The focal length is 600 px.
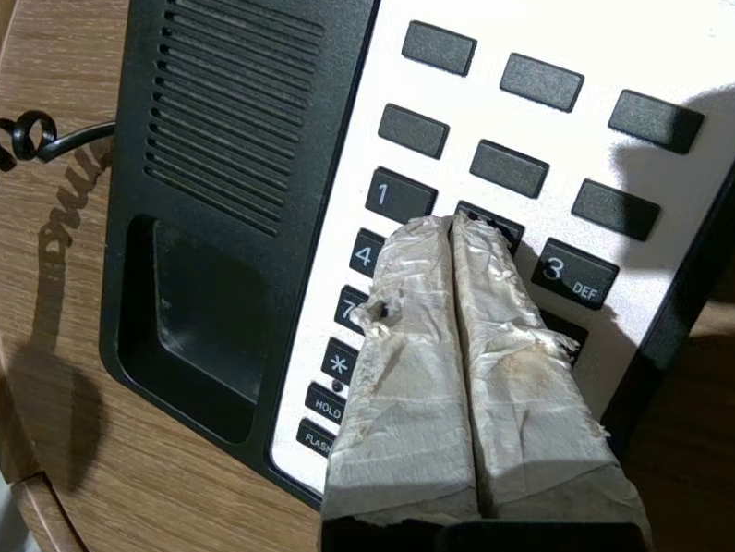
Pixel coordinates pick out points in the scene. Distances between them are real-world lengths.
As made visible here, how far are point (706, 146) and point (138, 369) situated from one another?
0.17m

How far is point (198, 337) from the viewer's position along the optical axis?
0.19 meters

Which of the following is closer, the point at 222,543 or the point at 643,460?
the point at 643,460

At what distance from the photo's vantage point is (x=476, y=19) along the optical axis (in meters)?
0.12

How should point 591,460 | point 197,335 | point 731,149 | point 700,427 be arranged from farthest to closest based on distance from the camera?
point 197,335 → point 700,427 → point 731,149 → point 591,460

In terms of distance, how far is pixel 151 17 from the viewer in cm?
14.6

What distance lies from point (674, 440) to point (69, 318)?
0.713 feet

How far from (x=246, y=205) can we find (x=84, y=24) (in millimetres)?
114

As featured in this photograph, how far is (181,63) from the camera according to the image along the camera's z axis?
146mm

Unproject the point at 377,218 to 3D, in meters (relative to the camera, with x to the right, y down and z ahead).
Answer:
(0.002, -0.013, 0.134)

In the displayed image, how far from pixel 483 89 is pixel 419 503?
8.2cm

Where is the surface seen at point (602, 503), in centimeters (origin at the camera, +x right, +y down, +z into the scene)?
(2.8, 2.7, 6.8)

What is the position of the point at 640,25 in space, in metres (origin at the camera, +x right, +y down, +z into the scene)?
(0.049, -0.045, 0.103)

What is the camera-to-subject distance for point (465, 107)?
4.71 inches

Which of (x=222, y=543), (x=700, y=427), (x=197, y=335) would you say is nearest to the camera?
(x=700, y=427)

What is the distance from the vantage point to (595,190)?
112 millimetres

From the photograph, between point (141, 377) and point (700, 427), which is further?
point (141, 377)

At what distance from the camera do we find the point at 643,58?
103 mm

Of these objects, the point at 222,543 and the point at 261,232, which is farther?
the point at 222,543

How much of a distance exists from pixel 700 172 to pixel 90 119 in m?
0.20

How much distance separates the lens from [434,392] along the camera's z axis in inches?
3.24

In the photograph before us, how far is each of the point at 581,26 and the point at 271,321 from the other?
0.11 metres

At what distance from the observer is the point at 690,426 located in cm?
14.7
